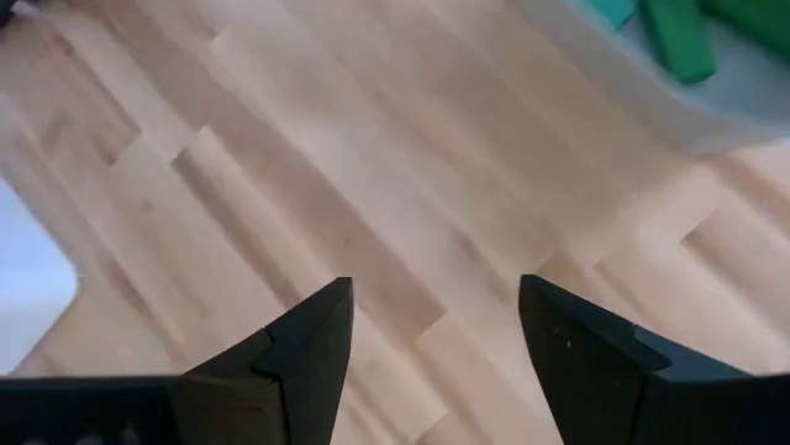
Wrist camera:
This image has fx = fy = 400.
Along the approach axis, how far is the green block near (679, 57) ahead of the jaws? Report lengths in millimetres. 157 millimetres forward.
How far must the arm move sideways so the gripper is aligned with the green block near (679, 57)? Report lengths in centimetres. Approximately 15.1 centimetres to the right.
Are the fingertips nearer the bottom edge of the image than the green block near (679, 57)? Yes.
